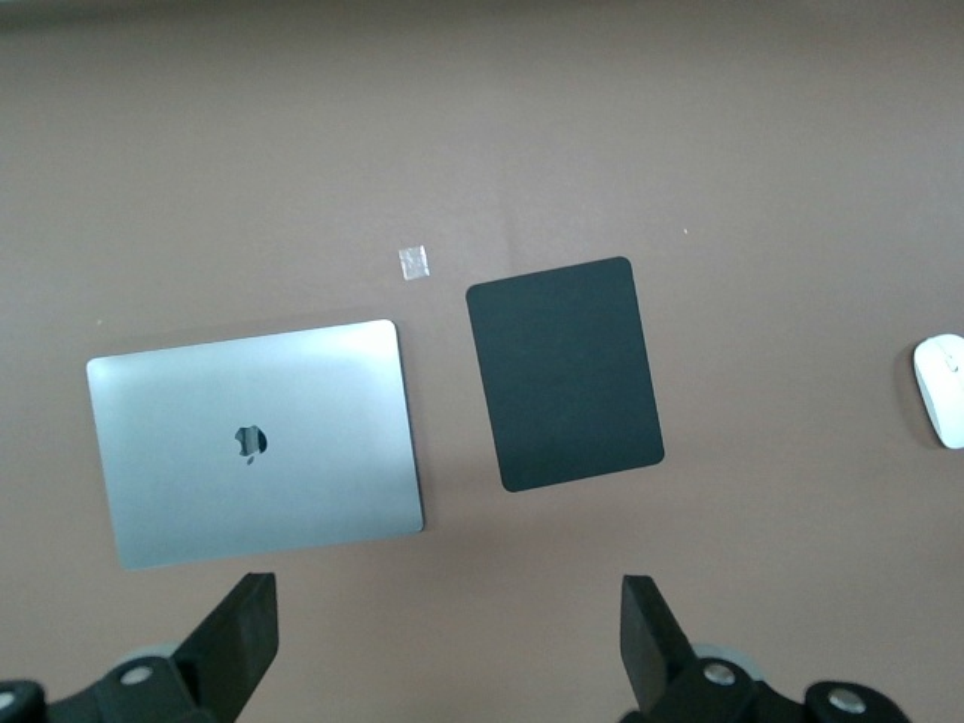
If a cursor that belongs on the silver laptop at pixel column 265, row 443 sat on the white mouse at pixel column 939, row 354 instead, which way would it be off, right or left? Right.
When swapping the white mouse at pixel column 939, row 354 and the silver laptop at pixel column 265, row 443, which object travels toward the left of the frame: the silver laptop at pixel column 265, row 443 or the white mouse at pixel column 939, row 354? The white mouse.
